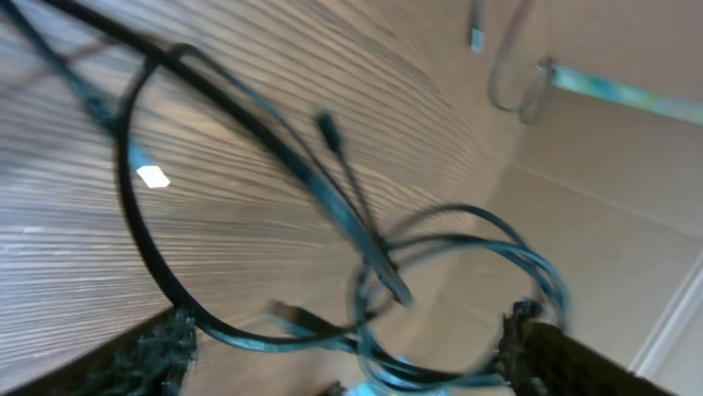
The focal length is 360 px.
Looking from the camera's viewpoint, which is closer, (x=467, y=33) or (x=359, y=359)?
(x=467, y=33)

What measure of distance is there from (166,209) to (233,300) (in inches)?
4.74

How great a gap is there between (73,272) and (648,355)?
0.979m

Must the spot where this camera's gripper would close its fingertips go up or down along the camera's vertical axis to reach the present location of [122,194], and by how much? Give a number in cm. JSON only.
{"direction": "up", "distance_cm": 3.6}

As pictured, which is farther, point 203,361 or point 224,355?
point 224,355

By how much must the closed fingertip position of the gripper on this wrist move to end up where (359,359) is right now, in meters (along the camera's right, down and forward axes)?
(0.014, 0.265, 0.567)

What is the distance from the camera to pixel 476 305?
2.984 ft

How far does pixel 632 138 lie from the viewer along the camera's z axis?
0.785 metres

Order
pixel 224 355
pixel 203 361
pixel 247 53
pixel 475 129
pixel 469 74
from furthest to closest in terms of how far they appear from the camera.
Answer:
pixel 475 129
pixel 469 74
pixel 224 355
pixel 203 361
pixel 247 53

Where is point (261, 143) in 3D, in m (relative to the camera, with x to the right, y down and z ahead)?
(-0.064, -0.039, 0.251)

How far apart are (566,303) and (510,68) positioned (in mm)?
555

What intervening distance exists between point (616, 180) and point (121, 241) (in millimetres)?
934

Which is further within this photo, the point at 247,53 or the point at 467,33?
the point at 467,33

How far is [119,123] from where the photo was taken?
0.175m

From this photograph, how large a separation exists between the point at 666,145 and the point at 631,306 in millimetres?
351

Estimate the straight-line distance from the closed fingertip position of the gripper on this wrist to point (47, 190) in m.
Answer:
0.161

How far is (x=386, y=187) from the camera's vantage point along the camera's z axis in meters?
0.434

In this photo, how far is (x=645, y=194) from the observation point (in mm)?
762

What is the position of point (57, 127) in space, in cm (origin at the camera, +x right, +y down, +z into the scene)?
(-13.1, -3.2, 15.7)

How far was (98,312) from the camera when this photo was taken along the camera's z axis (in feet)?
0.693

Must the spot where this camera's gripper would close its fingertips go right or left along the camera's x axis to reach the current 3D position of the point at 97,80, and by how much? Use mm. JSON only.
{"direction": "left", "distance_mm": 115}

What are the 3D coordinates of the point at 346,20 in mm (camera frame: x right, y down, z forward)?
(-4, -131, 262)

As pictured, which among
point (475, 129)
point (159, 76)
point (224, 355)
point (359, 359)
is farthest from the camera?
point (359, 359)

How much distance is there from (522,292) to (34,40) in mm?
945

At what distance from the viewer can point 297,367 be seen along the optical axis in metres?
0.466

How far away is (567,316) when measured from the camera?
80.8cm

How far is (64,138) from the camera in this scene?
0.160 meters
